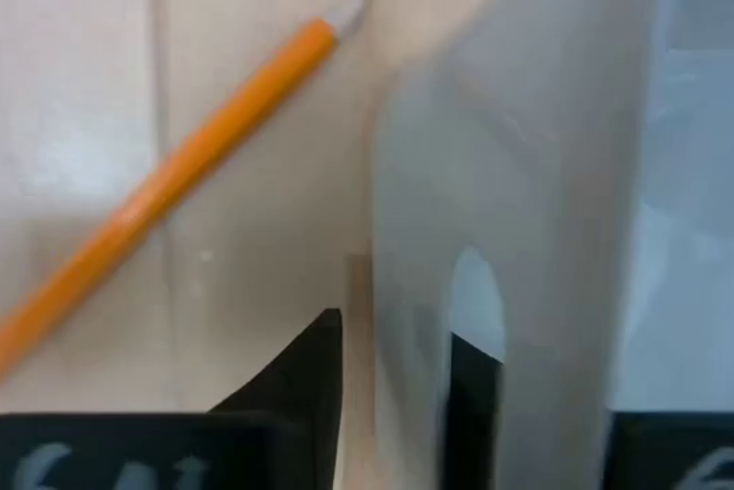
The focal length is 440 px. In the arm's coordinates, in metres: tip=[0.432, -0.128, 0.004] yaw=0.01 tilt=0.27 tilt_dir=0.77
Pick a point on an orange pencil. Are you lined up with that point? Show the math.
Orange pencil: pixel (31, 320)
Spot straight below the gripper: (364, 323)
Error right in the image ≈ -0.075 m
Error up in the image ≈ 0.006 m
Image right, in the arm's axes = (cos(yaw), sin(yaw)) = (cos(0.01), sin(0.01)) = (1.000, 0.010)
Image up, in the arm's axes = (-sin(yaw), cos(yaw)) = (-0.010, 1.000)
Move = error right * image right + error up * image up = -0.075 * (1.000, 0.010) + 0.006 * (-0.010, 1.000) = (-0.075, 0.005) m
New position = tip + move = (0.432, -0.128) + (-0.075, 0.005) = (0.357, -0.123) m
Distance to move = sqrt((-0.075)^2 + 0.005^2) = 0.075 m
Lined up (within 0.02 m)? 0.075 >= 0.02, so no
